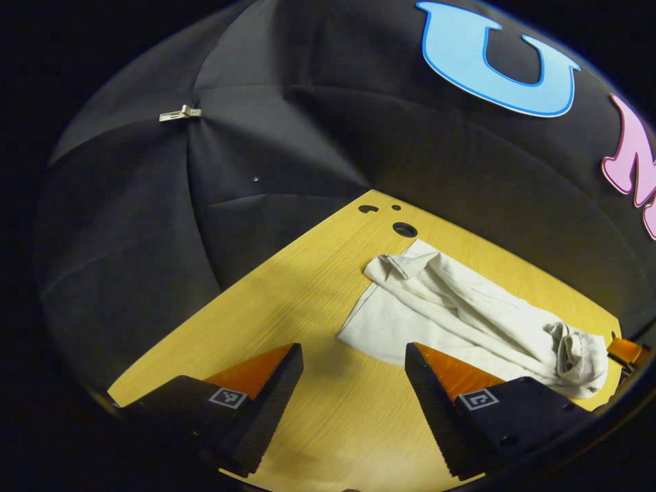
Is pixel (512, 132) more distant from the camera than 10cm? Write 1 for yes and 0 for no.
1
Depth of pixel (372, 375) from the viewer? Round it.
18cm
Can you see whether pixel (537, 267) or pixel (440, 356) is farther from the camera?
pixel (537, 267)
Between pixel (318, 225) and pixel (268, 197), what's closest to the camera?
pixel (318, 225)
